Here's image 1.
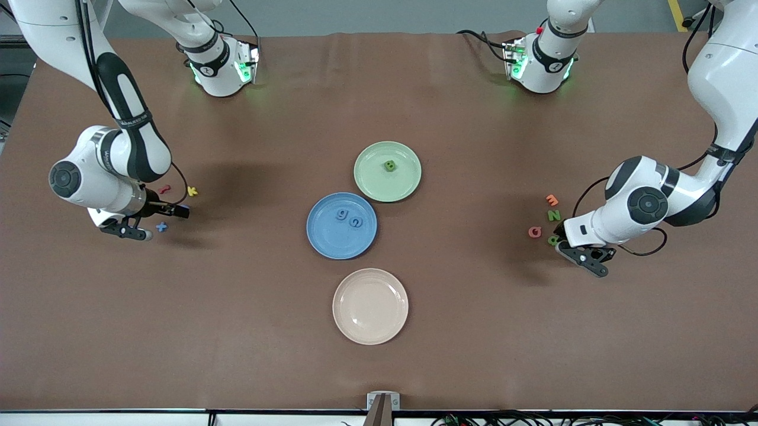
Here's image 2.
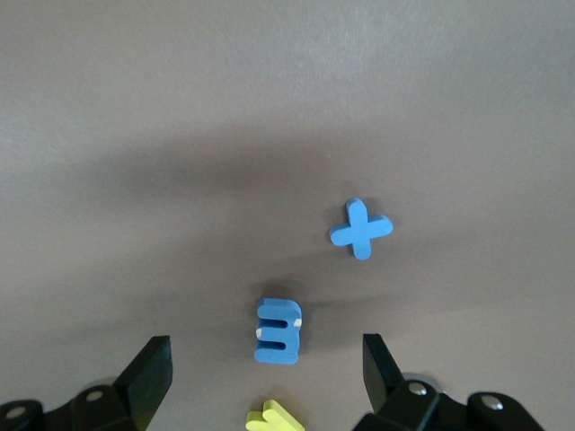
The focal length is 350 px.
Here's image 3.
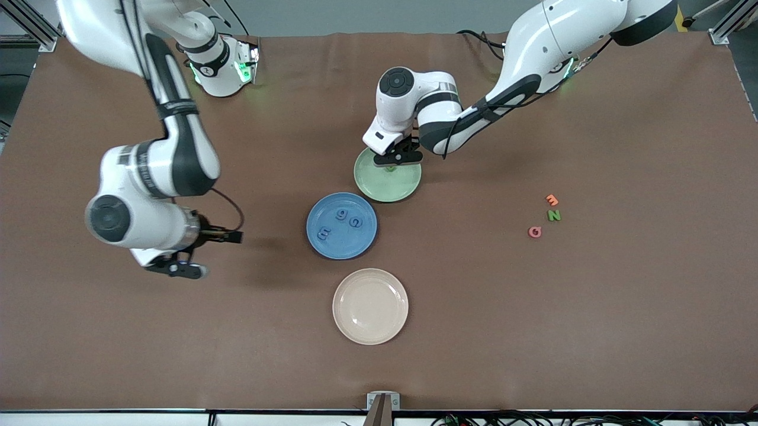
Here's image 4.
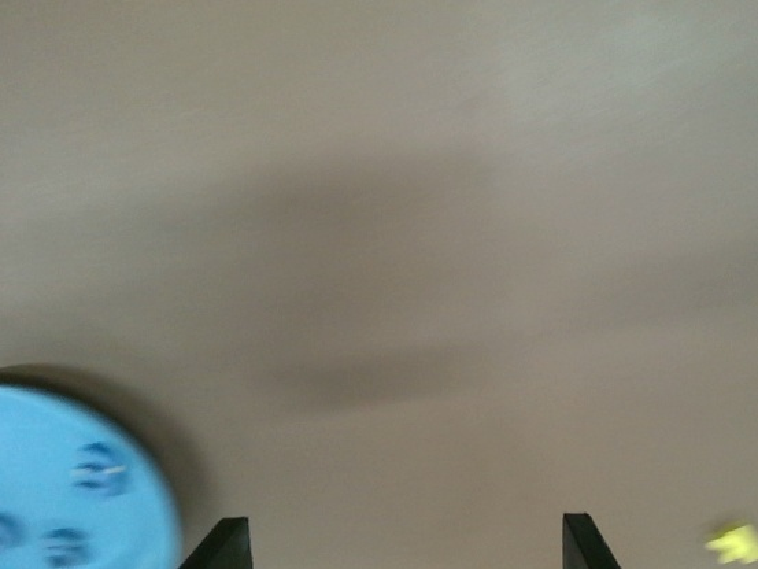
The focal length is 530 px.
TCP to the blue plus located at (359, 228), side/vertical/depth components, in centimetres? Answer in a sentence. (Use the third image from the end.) Travel 4.4 cm right, 5.3 cm up and 0.9 cm forward.
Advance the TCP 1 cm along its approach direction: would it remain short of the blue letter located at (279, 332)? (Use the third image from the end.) Yes
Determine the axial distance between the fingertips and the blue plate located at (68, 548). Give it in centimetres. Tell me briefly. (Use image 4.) Roughly 18.9 cm.
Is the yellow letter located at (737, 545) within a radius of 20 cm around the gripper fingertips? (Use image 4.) No
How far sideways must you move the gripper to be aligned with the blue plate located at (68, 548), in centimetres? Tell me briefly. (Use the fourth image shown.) Just about 24.4 cm left.
